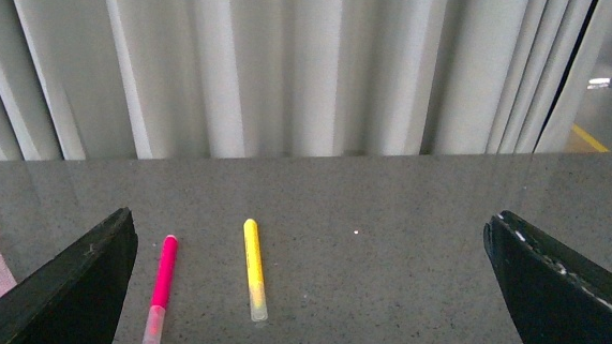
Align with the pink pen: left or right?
left
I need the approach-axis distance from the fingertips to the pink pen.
about 9.2 inches
